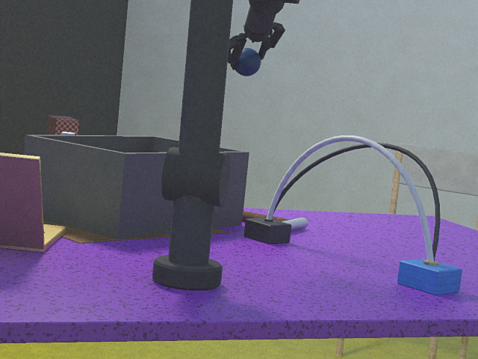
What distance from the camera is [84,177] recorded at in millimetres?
1886

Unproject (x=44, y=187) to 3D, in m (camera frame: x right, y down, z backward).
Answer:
(-0.409, 0.016, -1.962)

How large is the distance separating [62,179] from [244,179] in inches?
16.89

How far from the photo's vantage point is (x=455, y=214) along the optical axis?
16.808 ft

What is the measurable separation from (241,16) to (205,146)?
441.7cm

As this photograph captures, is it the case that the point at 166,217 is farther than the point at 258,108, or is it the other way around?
the point at 258,108

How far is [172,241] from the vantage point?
151.4 cm

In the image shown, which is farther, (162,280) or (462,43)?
(462,43)

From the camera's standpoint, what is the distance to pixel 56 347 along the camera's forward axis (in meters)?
3.47

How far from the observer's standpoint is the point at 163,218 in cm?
193.1

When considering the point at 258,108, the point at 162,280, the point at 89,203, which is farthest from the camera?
the point at 258,108

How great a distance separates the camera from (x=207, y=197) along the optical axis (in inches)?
58.45

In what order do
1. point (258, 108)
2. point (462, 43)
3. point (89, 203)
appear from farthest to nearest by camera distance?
point (258, 108) → point (462, 43) → point (89, 203)

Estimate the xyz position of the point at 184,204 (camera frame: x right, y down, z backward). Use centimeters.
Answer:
(-8.8, 4.0, -149.4)

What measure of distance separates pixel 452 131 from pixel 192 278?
3.86 m

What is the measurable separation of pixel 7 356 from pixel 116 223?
66.12 inches

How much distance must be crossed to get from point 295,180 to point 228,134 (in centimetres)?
392.4

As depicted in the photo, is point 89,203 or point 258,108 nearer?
point 89,203

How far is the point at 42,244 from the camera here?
1636 mm

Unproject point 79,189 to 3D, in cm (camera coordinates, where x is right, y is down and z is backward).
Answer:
(-32.4, 2.0, -189.6)

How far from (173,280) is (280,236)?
52.6cm

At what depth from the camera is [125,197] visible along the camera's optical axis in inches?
72.17

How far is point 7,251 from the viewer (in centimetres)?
163.4
